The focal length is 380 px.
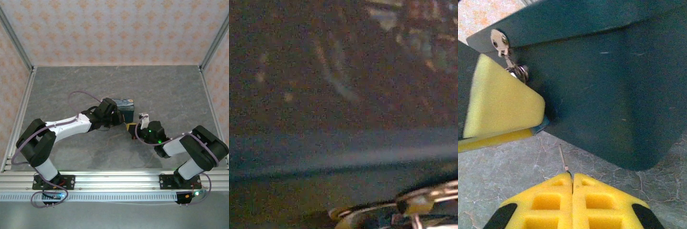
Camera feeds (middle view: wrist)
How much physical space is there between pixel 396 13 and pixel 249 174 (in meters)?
0.030

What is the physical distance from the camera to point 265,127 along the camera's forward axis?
0.044 m

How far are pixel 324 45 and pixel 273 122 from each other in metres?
0.012

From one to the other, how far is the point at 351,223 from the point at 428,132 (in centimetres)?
3.2

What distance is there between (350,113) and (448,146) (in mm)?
14

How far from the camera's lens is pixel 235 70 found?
0.046m

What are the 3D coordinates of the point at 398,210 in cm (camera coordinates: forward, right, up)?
(6.6, 1.0, -1.7)

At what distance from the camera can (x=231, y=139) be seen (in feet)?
0.141

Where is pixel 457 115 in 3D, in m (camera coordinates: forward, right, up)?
(0.050, 0.016, 0.000)

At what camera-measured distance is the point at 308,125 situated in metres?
0.045

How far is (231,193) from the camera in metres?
0.047

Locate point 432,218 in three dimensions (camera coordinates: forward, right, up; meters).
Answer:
(0.068, 0.016, -0.019)

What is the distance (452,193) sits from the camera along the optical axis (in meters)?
0.059

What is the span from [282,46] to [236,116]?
0.034 ft

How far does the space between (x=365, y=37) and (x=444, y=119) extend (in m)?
0.015

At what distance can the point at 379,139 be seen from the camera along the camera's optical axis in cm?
4.6

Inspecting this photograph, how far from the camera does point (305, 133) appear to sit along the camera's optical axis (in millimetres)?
45

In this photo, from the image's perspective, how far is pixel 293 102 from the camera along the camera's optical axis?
0.046 metres
